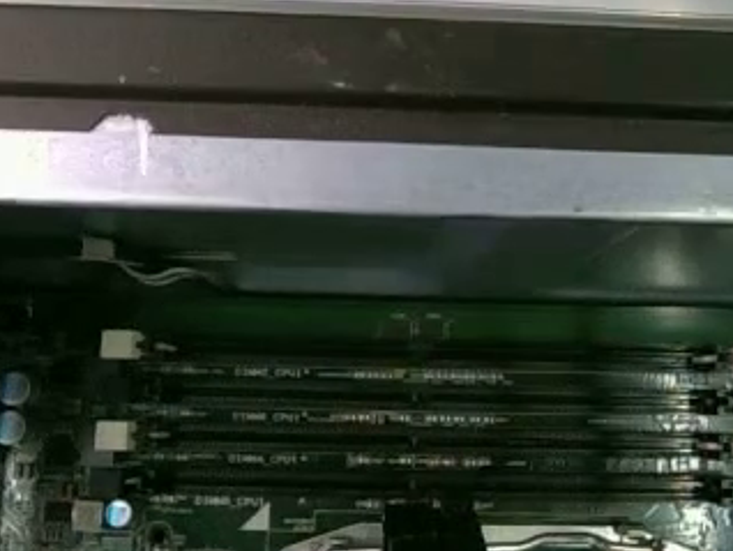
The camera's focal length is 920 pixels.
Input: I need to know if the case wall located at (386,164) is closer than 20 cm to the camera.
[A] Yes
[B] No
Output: [A]
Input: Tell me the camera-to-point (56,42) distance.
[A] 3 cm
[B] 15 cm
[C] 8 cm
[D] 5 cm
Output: [C]
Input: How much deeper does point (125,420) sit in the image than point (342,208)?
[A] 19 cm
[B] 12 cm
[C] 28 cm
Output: [B]
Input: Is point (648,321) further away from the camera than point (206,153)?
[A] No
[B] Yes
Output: [B]
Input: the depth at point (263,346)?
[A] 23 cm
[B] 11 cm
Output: [A]
